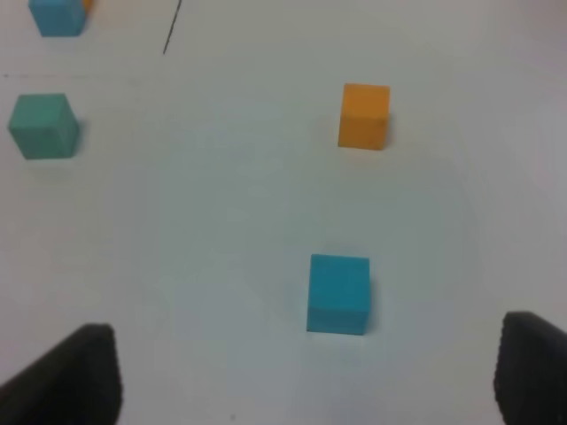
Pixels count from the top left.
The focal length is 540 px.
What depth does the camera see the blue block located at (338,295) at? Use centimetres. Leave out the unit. 36.0
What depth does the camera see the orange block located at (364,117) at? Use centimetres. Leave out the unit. 46.2
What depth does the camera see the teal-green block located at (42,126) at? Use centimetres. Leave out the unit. 45.7
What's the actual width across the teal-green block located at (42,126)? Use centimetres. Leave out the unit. 6.3
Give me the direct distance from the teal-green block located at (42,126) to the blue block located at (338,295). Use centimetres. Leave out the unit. 28.8
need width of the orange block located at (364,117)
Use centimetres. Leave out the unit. 4.1
